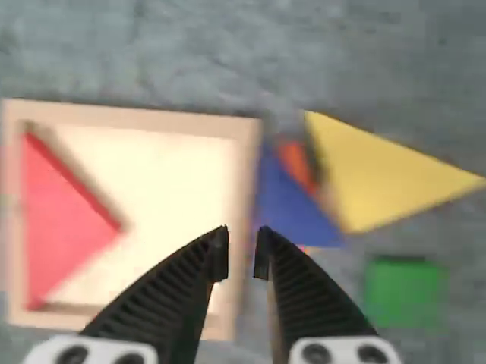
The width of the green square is 5 cm.
